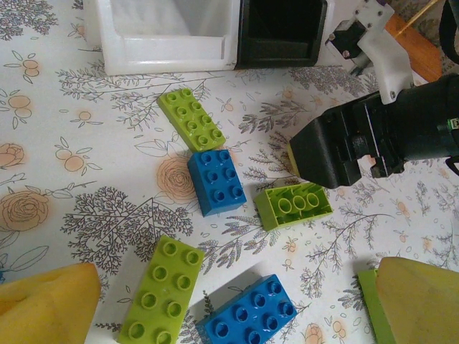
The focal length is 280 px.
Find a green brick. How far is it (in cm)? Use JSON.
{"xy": [284, 207], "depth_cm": 23.8}
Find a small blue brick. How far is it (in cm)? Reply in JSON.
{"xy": [212, 171], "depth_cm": 21.5}
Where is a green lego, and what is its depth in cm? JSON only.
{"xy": [155, 317], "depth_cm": 16.0}
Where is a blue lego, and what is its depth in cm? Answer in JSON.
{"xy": [251, 318], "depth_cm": 18.2}
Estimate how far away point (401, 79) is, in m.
0.209
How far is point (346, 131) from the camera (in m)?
0.210
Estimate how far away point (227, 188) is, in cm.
21.9
